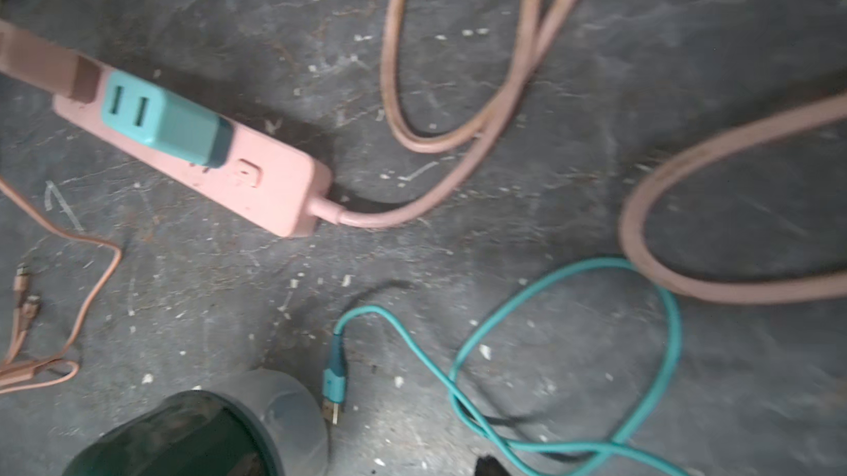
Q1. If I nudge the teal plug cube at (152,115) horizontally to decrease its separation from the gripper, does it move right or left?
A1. Right.

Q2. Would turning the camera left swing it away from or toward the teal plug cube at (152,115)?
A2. Toward.

